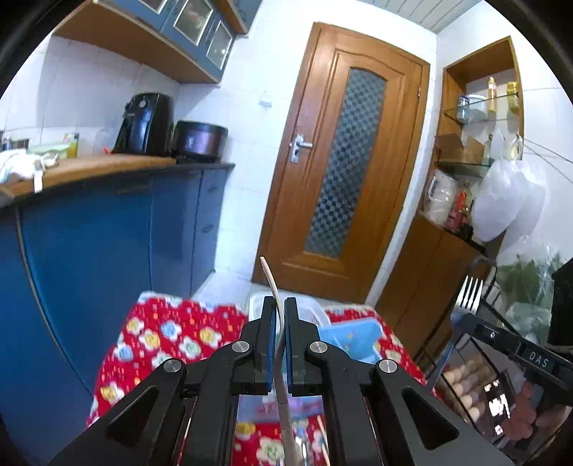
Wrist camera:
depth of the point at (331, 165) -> 1273 mm
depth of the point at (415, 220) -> 1187 mm
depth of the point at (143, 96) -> 615 mm
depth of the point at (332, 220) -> 1399 mm
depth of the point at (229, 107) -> 1194 mm
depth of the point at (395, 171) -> 1245 mm
